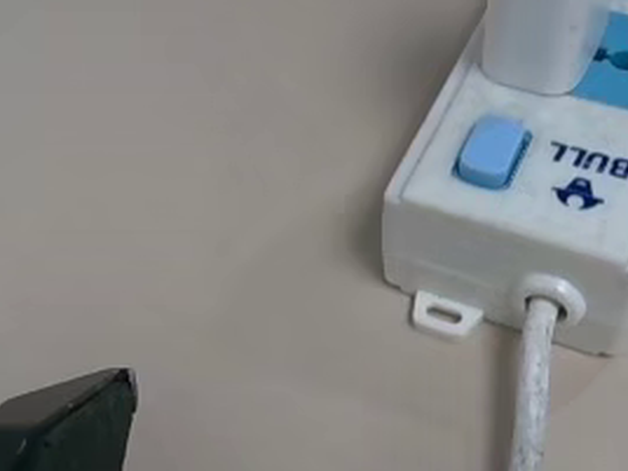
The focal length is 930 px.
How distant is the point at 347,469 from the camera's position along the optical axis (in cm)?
18.7

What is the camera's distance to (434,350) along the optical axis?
0.204 meters

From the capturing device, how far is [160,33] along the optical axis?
0.890 feet

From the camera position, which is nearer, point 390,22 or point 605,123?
point 605,123

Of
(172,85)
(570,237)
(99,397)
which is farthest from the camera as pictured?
(172,85)

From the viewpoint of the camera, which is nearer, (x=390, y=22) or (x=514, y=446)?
(x=514, y=446)

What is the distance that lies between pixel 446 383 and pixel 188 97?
0.357 feet

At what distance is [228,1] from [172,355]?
121 millimetres

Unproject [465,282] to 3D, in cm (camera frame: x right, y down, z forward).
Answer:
(3.3, 1.0, 20.2)

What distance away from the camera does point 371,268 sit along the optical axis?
0.220 meters

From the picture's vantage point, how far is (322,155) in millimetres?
242

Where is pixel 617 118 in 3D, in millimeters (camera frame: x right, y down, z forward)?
(66, -25, 202)

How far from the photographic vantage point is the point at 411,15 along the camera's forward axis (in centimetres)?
27.5

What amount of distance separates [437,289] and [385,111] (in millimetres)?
63

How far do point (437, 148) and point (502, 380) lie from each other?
5.2 centimetres

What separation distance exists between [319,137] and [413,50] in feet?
0.138

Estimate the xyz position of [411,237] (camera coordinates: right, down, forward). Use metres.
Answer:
(0.021, 0.001, 0.199)

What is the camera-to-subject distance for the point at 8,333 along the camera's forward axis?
212mm

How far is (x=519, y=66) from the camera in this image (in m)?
0.203

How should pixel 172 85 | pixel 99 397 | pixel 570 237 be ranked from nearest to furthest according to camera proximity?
pixel 99 397 → pixel 570 237 → pixel 172 85

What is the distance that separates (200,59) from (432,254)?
101 mm

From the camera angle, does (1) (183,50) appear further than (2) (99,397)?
Yes

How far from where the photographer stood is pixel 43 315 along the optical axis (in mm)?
214
